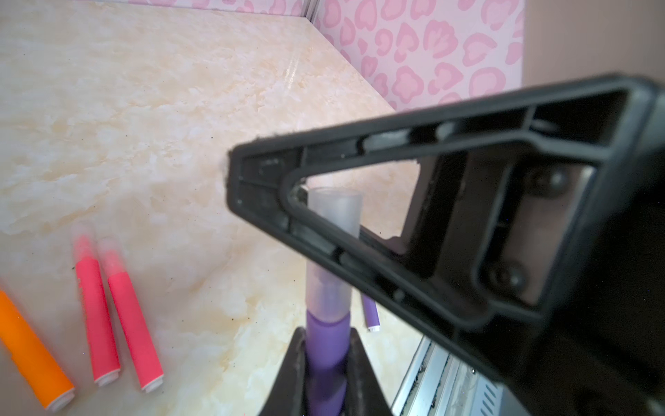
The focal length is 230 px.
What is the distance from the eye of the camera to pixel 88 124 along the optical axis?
279mm

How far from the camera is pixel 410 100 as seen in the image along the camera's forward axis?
0.662m

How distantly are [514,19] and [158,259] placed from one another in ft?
2.409

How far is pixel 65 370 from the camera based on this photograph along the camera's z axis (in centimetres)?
17.9

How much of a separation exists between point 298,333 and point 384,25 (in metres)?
0.762

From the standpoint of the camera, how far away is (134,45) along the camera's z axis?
0.370 metres

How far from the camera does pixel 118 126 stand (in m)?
0.294

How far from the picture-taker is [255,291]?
264 mm

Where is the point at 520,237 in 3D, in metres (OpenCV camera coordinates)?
(0.046, 0.007, 0.054)

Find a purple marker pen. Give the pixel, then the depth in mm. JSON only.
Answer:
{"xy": [327, 324], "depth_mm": 69}

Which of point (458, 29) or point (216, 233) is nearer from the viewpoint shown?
point (216, 233)

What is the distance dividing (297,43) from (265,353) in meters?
0.640

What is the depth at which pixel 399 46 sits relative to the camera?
62.6 centimetres

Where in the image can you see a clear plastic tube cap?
(334, 213)

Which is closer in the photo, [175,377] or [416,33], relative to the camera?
[175,377]

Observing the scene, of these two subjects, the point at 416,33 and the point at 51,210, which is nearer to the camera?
the point at 51,210

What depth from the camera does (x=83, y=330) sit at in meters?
0.194

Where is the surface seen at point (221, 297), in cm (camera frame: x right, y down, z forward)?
(-10.8, 8.9, 24.8)

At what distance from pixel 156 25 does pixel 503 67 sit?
70.3 cm
